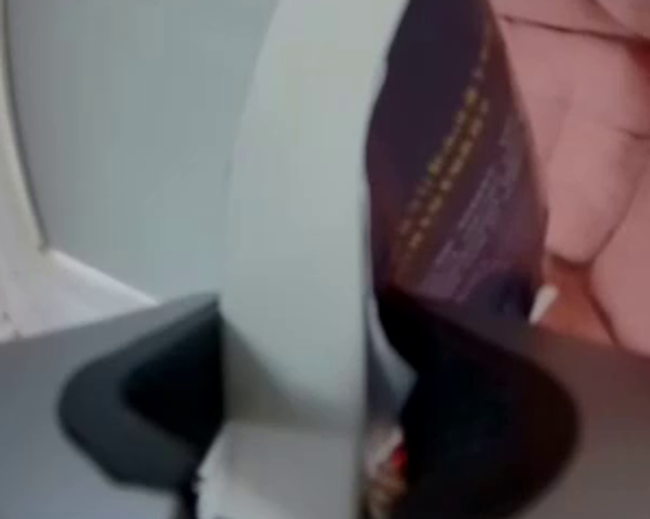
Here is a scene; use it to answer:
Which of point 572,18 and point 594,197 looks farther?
point 594,197

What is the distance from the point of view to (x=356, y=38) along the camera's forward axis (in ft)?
0.228

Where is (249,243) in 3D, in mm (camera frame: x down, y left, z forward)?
(-4, 20, 88)

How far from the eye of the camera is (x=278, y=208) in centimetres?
8.5

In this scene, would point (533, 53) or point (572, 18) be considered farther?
point (533, 53)

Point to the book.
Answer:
(459, 162)

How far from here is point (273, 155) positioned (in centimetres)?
8.1

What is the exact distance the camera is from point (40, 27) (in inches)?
32.27

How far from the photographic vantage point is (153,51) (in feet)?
2.709

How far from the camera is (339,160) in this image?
0.079m

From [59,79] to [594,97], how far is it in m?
1.653

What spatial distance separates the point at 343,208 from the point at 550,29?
1.609 ft

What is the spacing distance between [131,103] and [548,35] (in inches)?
48.14

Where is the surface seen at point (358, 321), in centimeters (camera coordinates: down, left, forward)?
(1.7, -0.9, 9.1)

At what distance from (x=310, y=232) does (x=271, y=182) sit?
0.016 metres

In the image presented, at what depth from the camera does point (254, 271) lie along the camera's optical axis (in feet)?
0.298

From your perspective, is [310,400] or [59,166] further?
[59,166]

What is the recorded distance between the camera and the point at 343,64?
0.236 ft
